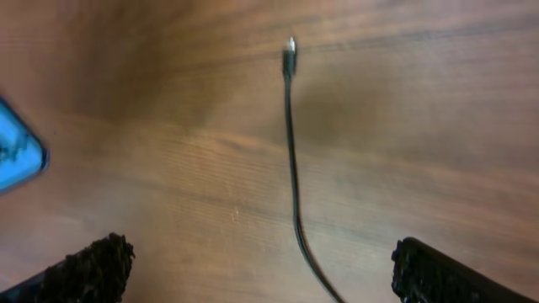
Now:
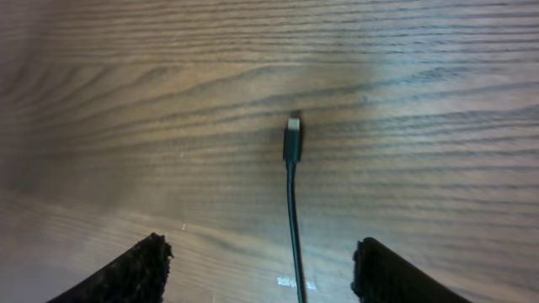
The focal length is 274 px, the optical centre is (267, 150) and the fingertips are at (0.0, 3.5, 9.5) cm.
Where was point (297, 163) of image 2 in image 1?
[293, 77]
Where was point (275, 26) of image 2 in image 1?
out of view
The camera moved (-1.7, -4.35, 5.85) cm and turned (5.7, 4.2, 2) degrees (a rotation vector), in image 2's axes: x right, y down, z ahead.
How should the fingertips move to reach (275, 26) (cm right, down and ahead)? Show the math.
In image 1: out of view, so can't triangulate
Depth by eye ≈ 17.0 cm
Right of the camera = (x − centre x) × depth / focal length = (275 − 267) × 17.0 / 274 = 0.5 cm
Down from the camera = (y − centre y) × depth / focal length = (26 − 150) × 17.0 / 274 = -7.7 cm
Offset = (right, down, depth) − fingertips = (0.5, -7.7, 17.0) − (0.0, 3.5, 9.5) = (0.5, -11.2, 7.5) cm
Would the fingertips close on that exact spot? no
